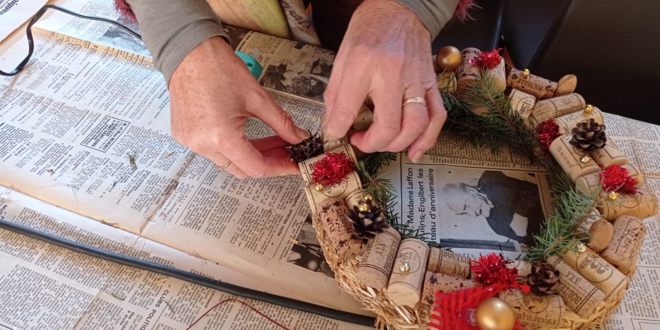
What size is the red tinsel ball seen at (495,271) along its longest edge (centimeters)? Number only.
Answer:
3.9
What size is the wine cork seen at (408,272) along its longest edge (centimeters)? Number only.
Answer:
4.3
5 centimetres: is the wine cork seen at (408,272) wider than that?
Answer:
nope
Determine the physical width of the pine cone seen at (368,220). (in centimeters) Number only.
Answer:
2.7
